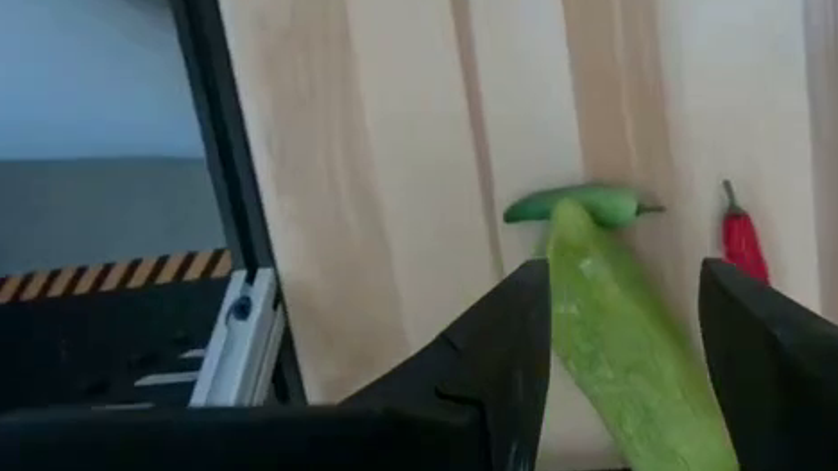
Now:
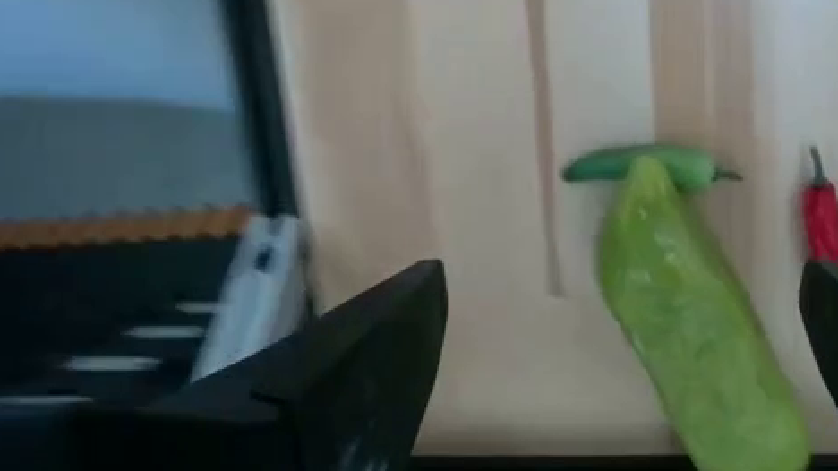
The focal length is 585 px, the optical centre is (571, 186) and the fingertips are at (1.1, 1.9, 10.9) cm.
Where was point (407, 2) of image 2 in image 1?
[355, 71]
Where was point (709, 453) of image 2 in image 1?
[647, 465]
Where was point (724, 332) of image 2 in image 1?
[648, 354]
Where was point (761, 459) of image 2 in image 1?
[694, 468]
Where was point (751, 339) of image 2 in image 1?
[675, 360]
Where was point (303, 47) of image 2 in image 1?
[266, 114]
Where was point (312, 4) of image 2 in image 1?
[272, 76]
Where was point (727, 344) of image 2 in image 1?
[653, 366]
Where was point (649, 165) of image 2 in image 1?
[567, 208]
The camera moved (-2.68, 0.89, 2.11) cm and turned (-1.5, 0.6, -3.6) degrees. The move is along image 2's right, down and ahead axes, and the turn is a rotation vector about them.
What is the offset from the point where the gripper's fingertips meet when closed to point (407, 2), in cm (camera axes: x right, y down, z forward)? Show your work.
Same point in image 1: (355, 71)
Lens distortion: small
Without the rotation = (355, 71) rotated by (1.5, -0.6, 3.6) degrees = (355, 41)
Disparity in x = 355 − 407 = -52 px
Pixels from centre = 355 − 571 = -216 px
Depth = (focal length × move right − pixels from centre × move ahead) / disparity = (585 × (-2.68) − (-216) × 2.11) / (-52) = (-1567.8 − (-455.76)) / (-52) = -1112.04 / (-52) = 21.4 cm
Right of the camera = (x − centre x) × depth / focal length = (407 − 571) × 21.4 / 585 = -6.0 cm
Down from the camera = (y − centre y) × depth / focal length = (2 − 186) × 21.4 / 585 = -6.7 cm
From the fingertips = (right, down, depth) − fingertips = (-6.0, -6.7, 21.4) − (1.1, 1.9, 10.9) = (-7.1, -8.6, 10.5) cm
Is that point where the fingertips would close? no
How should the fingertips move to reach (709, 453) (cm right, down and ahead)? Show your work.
Same point in image 1: (647, 465)
Lens distortion: small
Without the rotation = (647, 465) rotated by (1.5, -0.6, 3.6) degrees = (623, 450)
Disparity in x = 623 − 709 = -86 px
Pixels from centre = 623 − 571 = 52 px
Depth = (focal length × move right − pixels from centre × move ahead) / disparity = (585 × (-2.68) − 52 × 2.11) / (-86) = (-1567.8 − 109.72) / (-86) = -1677.52 / (-86) = 19.5 cm
Right of the camera = (x − centre x) × depth / focal length = (709 − 571) × 19.5 / 585 = 4.6 cm
Down from the camera = (y − centre y) × depth / focal length = (453 − 186) × 19.5 / 585 = 8.9 cm
From the fingertips = (right, down, depth) − fingertips = (4.6, 8.9, 19.5) − (1.1, 1.9, 10.9) = (3.5, 7.0, 8.6) cm
Is that point where the fingertips would close? no
